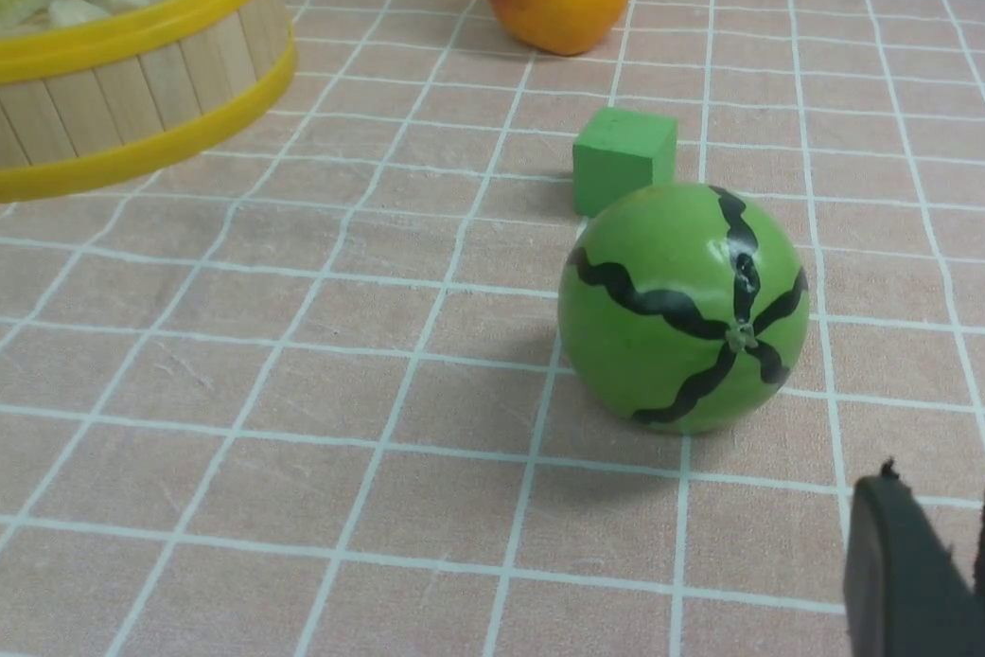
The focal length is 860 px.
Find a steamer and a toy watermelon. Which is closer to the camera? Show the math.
Steamer: at (124, 79), depth ~ 36.9 cm
Toy watermelon: at (681, 307), depth ~ 23.0 cm
Compare the depths: 23.0 < 36.9
Answer: toy watermelon
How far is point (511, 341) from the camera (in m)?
0.316
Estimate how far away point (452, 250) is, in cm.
35.7
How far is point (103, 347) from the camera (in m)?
0.312
